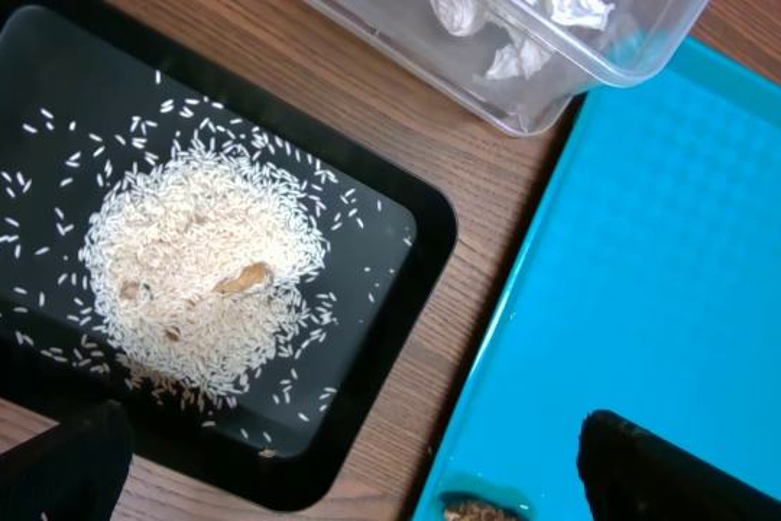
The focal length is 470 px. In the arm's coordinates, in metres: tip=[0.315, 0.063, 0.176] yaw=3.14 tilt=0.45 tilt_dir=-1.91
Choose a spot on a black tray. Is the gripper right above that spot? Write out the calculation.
Black tray: pixel (55, 70)
Spot straight below the gripper: (305, 310)
Gap right in the picture ~ -0.132 m
Gap up in the picture ~ 0.128 m
Picture right, in the arm's axes = (cos(yaw), sin(yaw)) = (cos(3.14), sin(3.14)) = (-1.000, 0.002)
Picture up, in the arm's axes = (-sin(yaw), cos(yaw)) = (-0.002, -1.000)
Move = gap right * picture right + gap up * picture up = -0.132 * (-1.000, 0.002) + 0.128 * (-0.002, -1.000) = (0.132, -0.128) m
Target = tip + move = (0.315, 0.063) + (0.132, -0.128) = (0.447, -0.065) m
Length of the move = sqrt(0.132**2 + (-0.128)**2) = 0.184 m
Lined up (within 0.02 m)? 0.184 >= 0.02, so no
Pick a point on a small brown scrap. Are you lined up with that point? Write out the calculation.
Small brown scrap: pixel (258, 274)
Spot straight below the gripper: (305, 310)
Gap right in the picture ~ -0.027 m
Gap up in the picture ~ 0.021 m
Picture right, in the arm's axes = (cos(yaw), sin(yaw)) = (cos(3.14), sin(3.14)) = (-1.000, 0.002)
Picture up, in the arm's axes = (-sin(yaw), cos(yaw)) = (-0.002, -1.000)
Move = gap right * picture right + gap up * picture up = -0.027 * (-1.000, 0.002) + 0.021 * (-0.002, -1.000) = (0.027, -0.021) m
Target = tip + move = (0.315, 0.063) + (0.027, -0.021) = (0.342, 0.042) m
Length of the move = sqrt(0.027**2 + (-0.021)**2) = 0.034 m
Lined up (within 0.02 m)? 0.034 >= 0.02, so no
